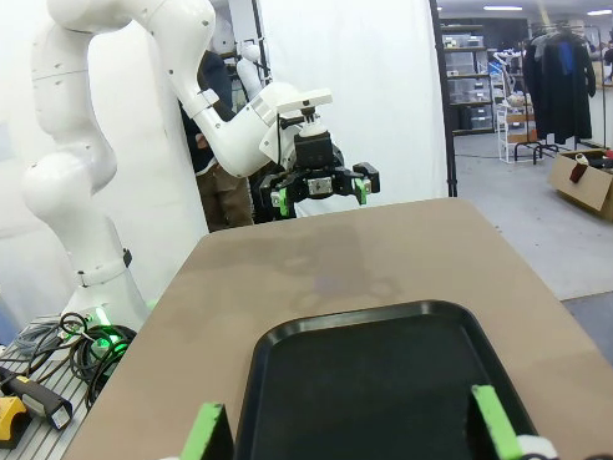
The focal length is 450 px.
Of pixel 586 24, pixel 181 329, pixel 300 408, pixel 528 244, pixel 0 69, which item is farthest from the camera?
pixel 586 24

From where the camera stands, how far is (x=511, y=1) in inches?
194.91

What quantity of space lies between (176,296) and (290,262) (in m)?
0.199

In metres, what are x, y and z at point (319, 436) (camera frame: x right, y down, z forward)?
(0.012, 0.181, 0.370)

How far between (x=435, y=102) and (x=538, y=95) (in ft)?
6.967

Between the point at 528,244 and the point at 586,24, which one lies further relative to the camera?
the point at 586,24

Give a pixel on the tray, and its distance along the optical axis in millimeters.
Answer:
(375,399), 404 millimeters

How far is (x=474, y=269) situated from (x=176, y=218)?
1566mm

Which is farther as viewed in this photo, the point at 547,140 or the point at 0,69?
the point at 547,140

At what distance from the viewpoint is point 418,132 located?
2379 millimetres

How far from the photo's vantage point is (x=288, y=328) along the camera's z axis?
0.544 meters

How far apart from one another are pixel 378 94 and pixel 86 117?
1803 millimetres

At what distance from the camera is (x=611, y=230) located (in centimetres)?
254.9

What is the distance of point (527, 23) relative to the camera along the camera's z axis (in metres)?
5.016

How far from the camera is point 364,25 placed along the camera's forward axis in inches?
85.89

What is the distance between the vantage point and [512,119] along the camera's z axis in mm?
4379

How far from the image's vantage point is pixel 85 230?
75.9 centimetres

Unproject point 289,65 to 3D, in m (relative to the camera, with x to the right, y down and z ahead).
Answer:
(-0.088, -0.874, 2.307)
